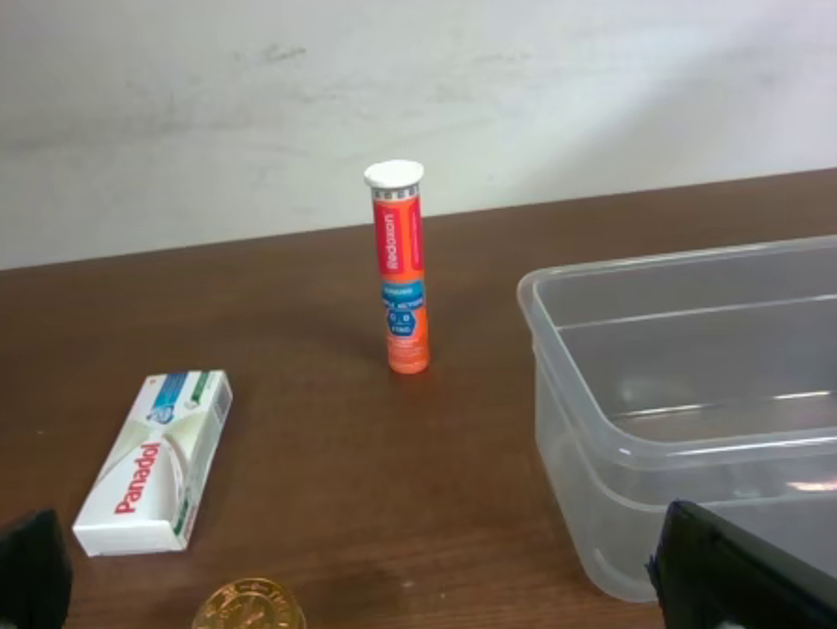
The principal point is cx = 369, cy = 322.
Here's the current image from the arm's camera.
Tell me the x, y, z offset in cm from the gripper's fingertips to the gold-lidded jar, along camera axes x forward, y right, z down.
(11.5, -4.0, 7.1)

